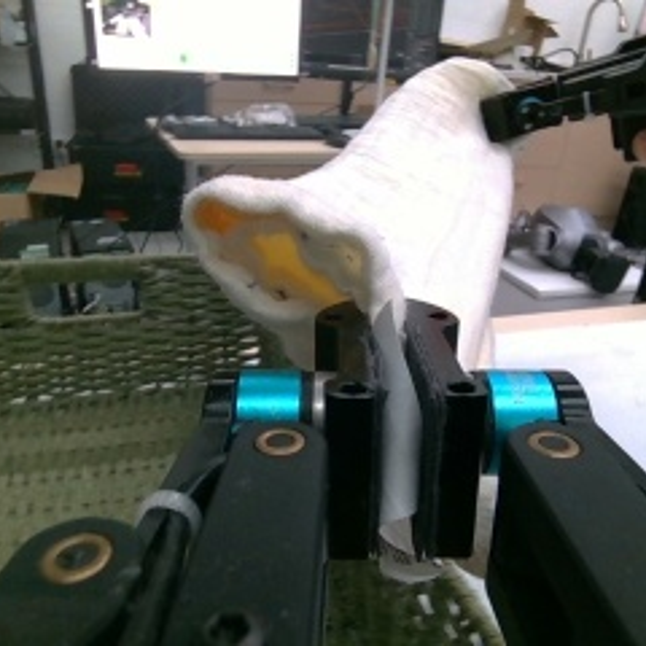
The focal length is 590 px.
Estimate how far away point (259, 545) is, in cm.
5.5
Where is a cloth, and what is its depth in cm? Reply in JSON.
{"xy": [313, 235], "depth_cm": 11.9}
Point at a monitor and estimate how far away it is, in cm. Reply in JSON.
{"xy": [211, 36], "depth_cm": 169.5}
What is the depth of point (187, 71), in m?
1.730
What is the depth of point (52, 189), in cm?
240.1
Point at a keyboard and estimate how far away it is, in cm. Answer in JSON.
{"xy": [187, 130], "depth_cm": 168.4}
